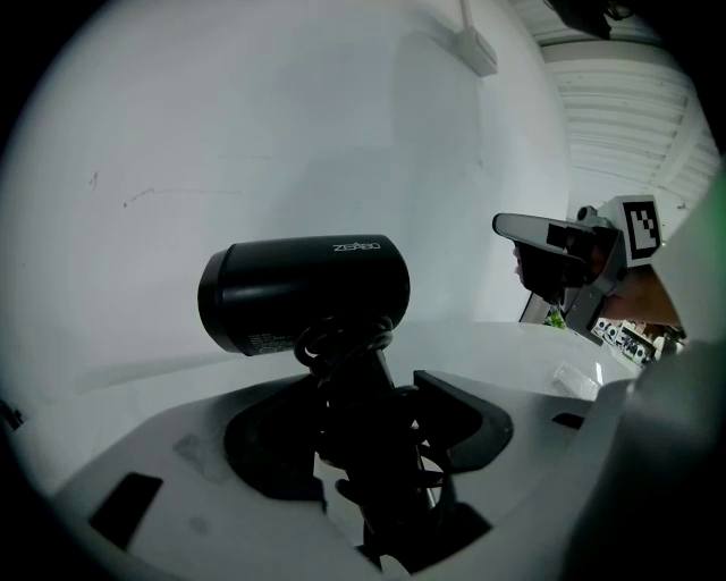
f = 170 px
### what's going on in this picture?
a gripper with black fingers is around the handle of a black hair dryer in front of a white wall, with another gripper-like device held up on the right.

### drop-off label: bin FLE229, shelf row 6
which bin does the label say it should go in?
bin FLE229

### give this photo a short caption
black hair dryer held by a gripper

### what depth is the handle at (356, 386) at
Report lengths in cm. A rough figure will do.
9 cm

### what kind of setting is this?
it's an indoor space with a plain white wall and a white ridged ceiling.

